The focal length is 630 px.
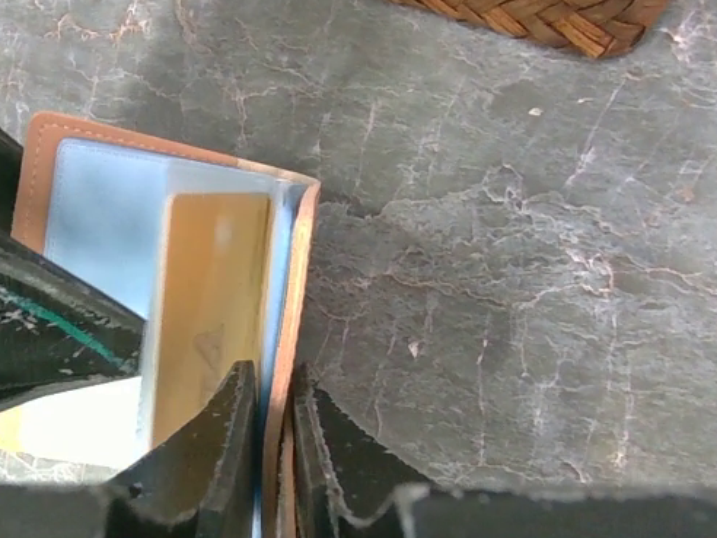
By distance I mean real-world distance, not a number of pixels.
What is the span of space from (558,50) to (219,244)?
0.114 metres

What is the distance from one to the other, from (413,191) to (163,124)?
0.095 meters

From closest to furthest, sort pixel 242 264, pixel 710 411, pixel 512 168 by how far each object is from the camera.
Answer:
pixel 242 264 < pixel 710 411 < pixel 512 168

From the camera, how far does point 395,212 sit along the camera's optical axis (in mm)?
195

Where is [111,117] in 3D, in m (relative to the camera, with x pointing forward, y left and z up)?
(0.230, 0.093, 0.057)

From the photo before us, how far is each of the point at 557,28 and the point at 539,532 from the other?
0.546 feet

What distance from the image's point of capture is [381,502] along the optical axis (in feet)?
0.234

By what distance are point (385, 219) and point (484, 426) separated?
0.221ft

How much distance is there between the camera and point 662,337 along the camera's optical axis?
0.563 feet

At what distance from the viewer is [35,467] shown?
224 millimetres

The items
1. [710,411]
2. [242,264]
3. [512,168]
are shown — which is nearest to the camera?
[242,264]

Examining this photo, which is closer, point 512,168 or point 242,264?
point 242,264

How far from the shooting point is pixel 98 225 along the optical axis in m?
0.168

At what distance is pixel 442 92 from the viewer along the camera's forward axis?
19.5cm

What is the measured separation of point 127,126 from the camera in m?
0.227

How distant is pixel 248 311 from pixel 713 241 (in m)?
0.119

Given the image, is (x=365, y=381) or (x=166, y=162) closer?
(x=166, y=162)

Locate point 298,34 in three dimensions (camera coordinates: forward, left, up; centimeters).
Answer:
(21.1, 2.1, 7.7)

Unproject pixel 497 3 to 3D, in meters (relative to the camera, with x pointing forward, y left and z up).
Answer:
(0.175, -0.036, 0.070)

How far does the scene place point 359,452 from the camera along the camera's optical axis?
8.9 cm

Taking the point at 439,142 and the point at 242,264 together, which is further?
the point at 439,142

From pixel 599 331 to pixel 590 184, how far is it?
4.0cm

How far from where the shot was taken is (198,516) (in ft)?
0.189
